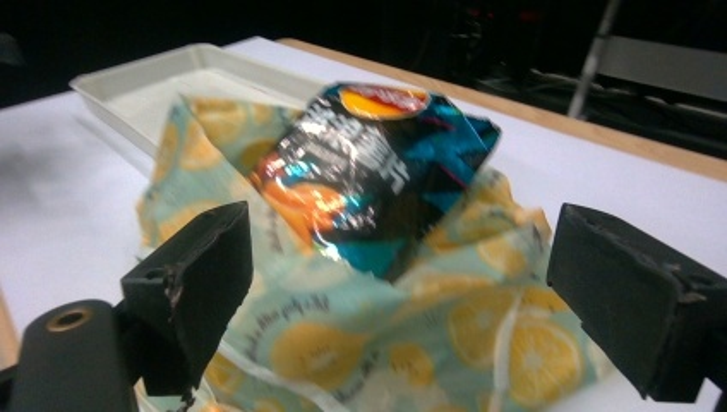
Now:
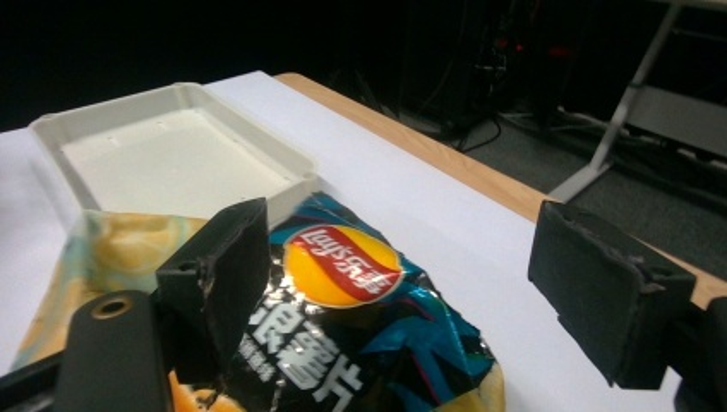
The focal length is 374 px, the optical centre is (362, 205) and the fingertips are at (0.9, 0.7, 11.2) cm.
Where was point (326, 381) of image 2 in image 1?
[386, 167]
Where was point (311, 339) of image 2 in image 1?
[372, 136]
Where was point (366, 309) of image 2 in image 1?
[407, 120]
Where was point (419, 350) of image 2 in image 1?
[446, 159]
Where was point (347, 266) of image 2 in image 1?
[389, 98]
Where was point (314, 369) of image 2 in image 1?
[377, 156]
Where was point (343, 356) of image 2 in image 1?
[394, 154]
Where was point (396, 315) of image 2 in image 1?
[428, 130]
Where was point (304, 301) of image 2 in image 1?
[362, 116]
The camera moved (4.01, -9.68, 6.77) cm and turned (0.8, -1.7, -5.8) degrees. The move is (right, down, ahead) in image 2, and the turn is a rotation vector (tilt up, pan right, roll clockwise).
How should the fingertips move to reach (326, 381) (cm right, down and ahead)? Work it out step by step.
Match in image 1: (386, 167)
Lens distortion: small
With the camera's turn undone = (386, 167) rotated by (-0.8, 1.7, 5.8) degrees = (401, 175)
Shift in y = 175 - 381 = -206 px
Pixels from centre = 175 - 205 = -30 px
Depth = (focal length * move down - pixels from centre * move ahead) / shift = (374 * (-9.68) - (-30) * 6.77) / (-206) = (-3620.32 - (-203.1)) / (-206) = -3417.22 / (-206) = 16.6 cm
Right of the camera = (x - centre x) * depth / focal length = (326 - 362) * 16.6 / 374 = -1.6 cm
Down from the camera = (y - centre y) * depth / focal length = (381 - 205) * 16.6 / 374 = 7.8 cm
Offset = (right, down, depth) - fingertips = (-1.6, 7.8, 16.6) - (0.9, 0.7, 11.2) = (-2.5, 7.1, 5.4) cm
Would closing now pinch that exact spot? no
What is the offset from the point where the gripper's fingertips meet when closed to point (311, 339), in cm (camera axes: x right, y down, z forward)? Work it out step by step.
Match in image 1: (372, 136)
Lens distortion: small
With the camera's turn undone = (372, 136) rotated by (-0.8, 1.7, 5.8) degrees = (390, 143)
Shift in y = 143 - 339 = -196 px
Pixels from centre = 143 - 205 = -62 px
Depth = (focal length * move down - pixels from centre * move ahead) / shift = (374 * (-9.68) - (-62) * 6.77) / (-196) = (-3620.32 - (-419.74)) / (-196) = -3200.58 / (-196) = 16.3 cm
Right of the camera = (x - centre x) * depth / focal length = (311 - 362) * 16.3 / 374 = -2.2 cm
Down from the camera = (y - centre y) * depth / focal length = (339 - 205) * 16.3 / 374 = 5.8 cm
Offset = (right, down, depth) - fingertips = (-2.2, 5.8, 16.3) - (0.9, 0.7, 11.2) = (-3.1, 5.1, 5.1) cm
Would closing now pinch that exact spot? no
